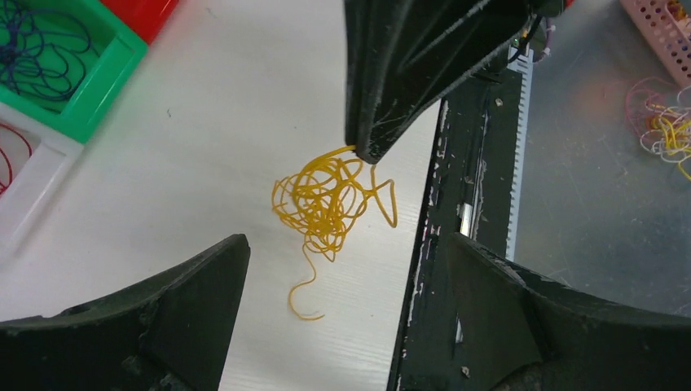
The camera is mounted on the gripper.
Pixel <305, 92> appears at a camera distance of 42.5 centimeters.
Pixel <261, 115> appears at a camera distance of 40.6 centimeters.
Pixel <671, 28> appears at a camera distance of 55.8 centimeters.
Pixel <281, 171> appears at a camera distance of 39.8 centimeters.
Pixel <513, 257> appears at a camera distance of 44.7 centimeters.
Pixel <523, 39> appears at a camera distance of 52.9 centimeters.
